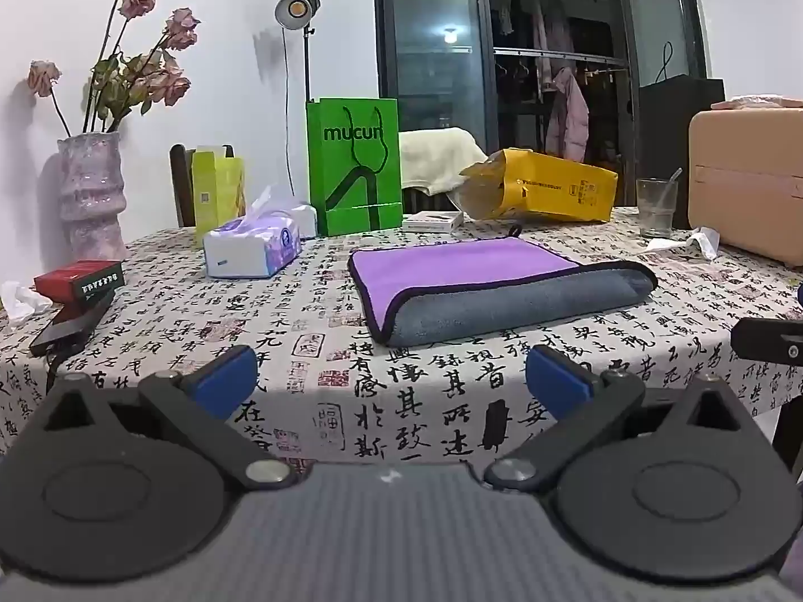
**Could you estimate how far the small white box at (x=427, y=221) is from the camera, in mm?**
approx. 809 millimetres

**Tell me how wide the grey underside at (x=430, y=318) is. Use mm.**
approx. 36 millimetres

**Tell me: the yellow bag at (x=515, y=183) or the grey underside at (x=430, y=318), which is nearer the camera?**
the grey underside

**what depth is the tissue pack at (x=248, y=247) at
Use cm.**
approx. 52.2 centimetres

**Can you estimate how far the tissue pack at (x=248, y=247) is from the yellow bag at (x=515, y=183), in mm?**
approx. 457 millimetres

